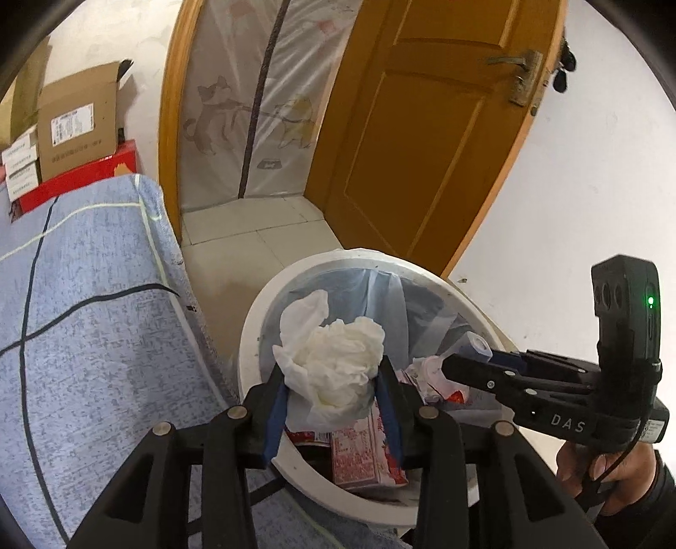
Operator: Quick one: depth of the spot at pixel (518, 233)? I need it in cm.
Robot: Around 81.3 centimetres
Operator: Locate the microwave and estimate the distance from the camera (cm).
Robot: I don't see any microwave in this image.
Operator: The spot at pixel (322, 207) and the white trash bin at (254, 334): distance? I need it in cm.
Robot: Around 131.2 centimetres
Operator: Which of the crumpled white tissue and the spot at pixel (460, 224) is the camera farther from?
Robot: The spot at pixel (460, 224)
